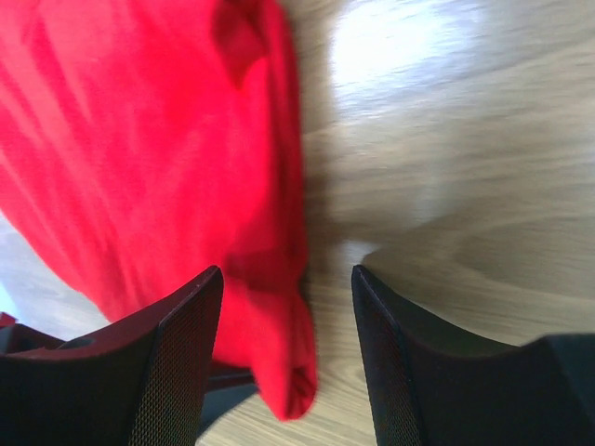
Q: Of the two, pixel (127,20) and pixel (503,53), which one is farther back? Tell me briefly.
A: From the camera's viewpoint, the farther of pixel (127,20) and pixel (503,53) is pixel (127,20).
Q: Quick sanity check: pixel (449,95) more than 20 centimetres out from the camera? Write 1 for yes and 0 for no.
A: 0
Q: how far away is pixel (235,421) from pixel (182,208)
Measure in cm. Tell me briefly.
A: Going straight from pixel (182,208) to pixel (235,421) covers 20.3 centimetres.
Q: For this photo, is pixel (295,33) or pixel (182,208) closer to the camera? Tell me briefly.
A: Comparing how far pixel (295,33) and pixel (182,208) are from the camera, the nearer is pixel (295,33).
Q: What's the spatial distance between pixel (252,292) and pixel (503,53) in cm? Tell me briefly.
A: A string stretched from pixel (252,292) to pixel (503,53) would measure 12.4 centimetres.
